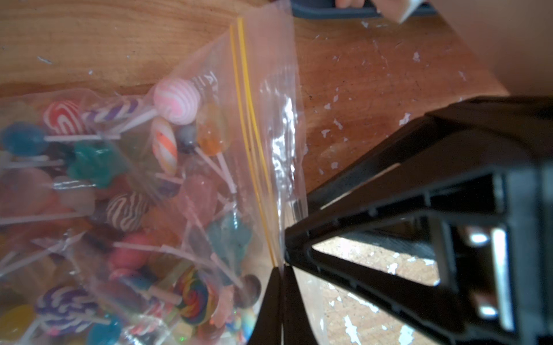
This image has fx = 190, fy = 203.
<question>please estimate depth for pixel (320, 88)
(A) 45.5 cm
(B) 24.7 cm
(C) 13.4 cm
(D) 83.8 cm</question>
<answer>(C) 13.4 cm</answer>
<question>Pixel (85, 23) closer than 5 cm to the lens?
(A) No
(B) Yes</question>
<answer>(A) No</answer>
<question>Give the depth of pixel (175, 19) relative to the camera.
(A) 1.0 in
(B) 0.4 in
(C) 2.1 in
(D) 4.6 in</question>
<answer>(D) 4.6 in</answer>
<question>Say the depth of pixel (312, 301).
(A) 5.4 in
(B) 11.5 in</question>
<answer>(A) 5.4 in</answer>
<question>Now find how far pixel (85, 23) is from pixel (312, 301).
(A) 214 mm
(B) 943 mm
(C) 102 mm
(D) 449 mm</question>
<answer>(A) 214 mm</answer>
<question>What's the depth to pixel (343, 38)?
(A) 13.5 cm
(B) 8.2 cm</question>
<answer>(A) 13.5 cm</answer>
